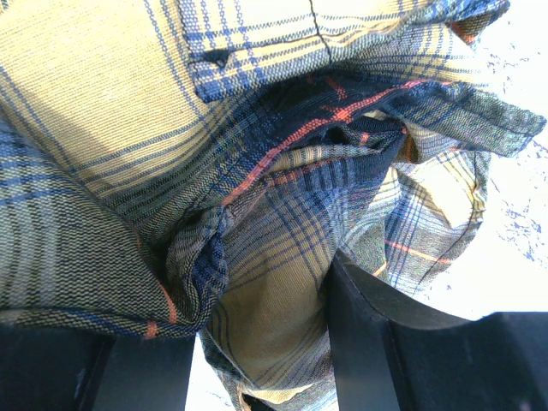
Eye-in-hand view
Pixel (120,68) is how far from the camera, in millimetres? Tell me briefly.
About 66 mm.
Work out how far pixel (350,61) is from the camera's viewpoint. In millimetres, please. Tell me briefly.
88 mm, roughly.
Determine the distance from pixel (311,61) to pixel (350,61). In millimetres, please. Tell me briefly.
23 mm
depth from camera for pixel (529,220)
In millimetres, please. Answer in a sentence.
Its depth is about 208 mm.
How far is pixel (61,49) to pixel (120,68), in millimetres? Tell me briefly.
Around 11 mm, point to point.
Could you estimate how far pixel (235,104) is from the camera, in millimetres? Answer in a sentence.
The camera is 83 mm from pixel (235,104).
